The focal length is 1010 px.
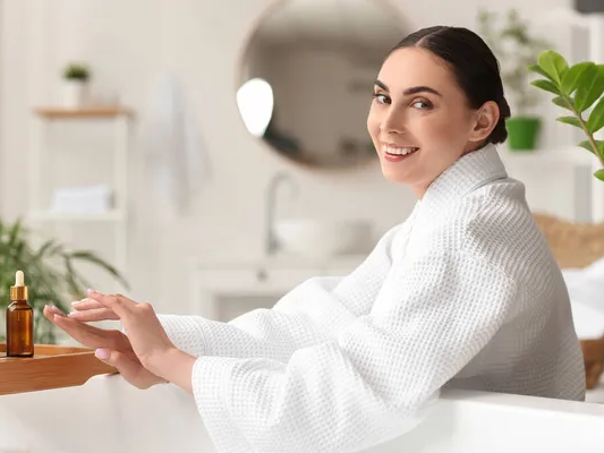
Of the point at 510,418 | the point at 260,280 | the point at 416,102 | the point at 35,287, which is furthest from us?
the point at 260,280

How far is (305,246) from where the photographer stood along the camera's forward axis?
4.08 metres

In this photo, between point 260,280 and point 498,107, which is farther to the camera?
point 260,280

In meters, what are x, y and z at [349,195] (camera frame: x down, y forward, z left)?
(-0.14, 4.48, -0.21)

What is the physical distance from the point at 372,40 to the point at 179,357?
335 centimetres

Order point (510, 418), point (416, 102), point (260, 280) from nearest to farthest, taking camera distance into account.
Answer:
point (510, 418) → point (416, 102) → point (260, 280)

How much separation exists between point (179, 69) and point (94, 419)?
3.33m

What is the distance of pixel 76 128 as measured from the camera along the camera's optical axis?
4.63 metres

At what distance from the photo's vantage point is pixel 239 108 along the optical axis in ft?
14.8

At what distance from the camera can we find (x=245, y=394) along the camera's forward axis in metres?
1.16

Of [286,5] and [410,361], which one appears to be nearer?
[410,361]

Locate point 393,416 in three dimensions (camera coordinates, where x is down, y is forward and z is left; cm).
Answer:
(21, 113, -10)

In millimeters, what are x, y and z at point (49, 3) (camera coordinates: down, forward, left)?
(-1032, 4673, 1172)

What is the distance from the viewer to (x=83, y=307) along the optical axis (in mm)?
1369

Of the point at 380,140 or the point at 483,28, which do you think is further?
the point at 483,28

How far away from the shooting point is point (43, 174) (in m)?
4.64

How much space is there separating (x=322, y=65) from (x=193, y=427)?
10.6 ft

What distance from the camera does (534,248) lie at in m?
1.30

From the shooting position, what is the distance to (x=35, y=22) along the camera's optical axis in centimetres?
467

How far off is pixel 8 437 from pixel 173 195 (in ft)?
10.4

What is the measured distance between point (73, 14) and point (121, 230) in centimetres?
105

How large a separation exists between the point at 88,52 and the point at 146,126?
1.46ft

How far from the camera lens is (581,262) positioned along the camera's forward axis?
3284 mm
